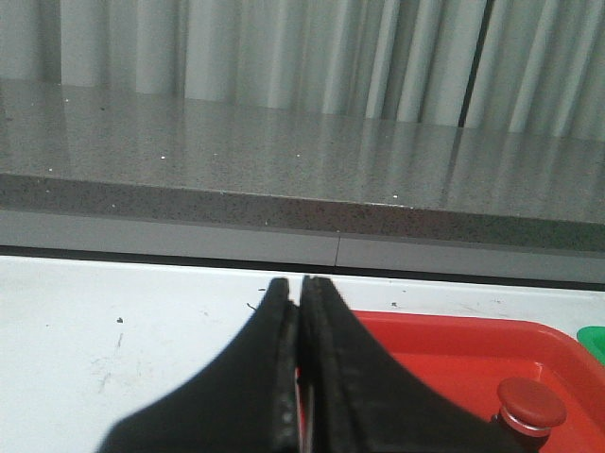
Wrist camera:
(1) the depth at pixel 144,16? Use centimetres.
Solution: 101.8 cm.
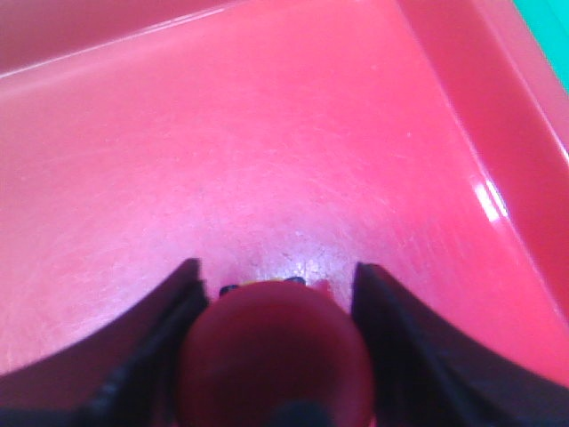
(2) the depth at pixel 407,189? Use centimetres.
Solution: 16.9 cm.
